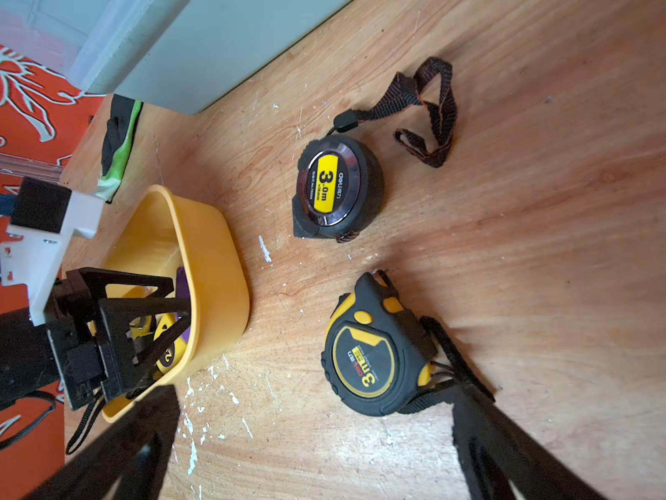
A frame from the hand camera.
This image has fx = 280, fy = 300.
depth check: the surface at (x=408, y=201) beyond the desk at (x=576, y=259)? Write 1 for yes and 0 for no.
1

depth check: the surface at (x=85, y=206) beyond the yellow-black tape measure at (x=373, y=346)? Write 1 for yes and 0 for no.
1

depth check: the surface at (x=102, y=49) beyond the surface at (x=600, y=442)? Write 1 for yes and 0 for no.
1

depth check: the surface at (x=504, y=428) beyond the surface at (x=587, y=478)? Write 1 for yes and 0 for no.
0

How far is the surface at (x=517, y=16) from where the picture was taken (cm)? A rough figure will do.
15 cm

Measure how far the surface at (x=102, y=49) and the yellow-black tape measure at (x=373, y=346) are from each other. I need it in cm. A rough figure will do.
28 cm

